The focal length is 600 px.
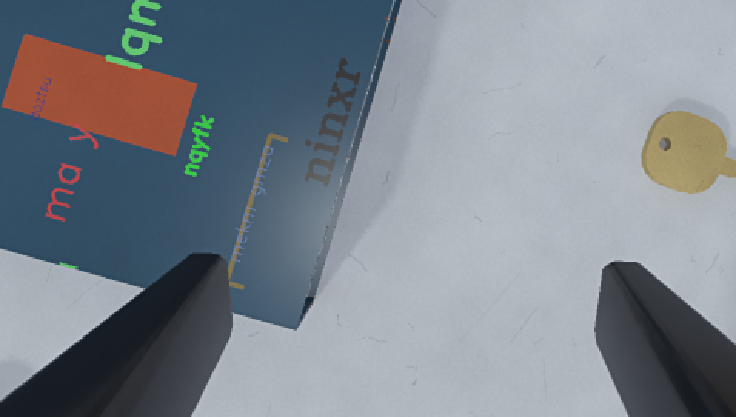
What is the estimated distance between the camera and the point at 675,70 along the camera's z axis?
0.178m

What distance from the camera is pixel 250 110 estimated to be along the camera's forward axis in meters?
0.156

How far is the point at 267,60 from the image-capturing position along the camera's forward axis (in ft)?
0.507

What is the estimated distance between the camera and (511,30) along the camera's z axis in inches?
7.09

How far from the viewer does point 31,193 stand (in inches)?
6.32

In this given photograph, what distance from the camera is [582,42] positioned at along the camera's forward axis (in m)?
0.179

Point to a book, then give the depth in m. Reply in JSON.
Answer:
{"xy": [97, 8], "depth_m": 0.156}

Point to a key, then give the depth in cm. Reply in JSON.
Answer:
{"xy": [698, 157], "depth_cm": 17.6}

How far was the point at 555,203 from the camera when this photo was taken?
0.184 meters

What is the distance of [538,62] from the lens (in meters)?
0.180
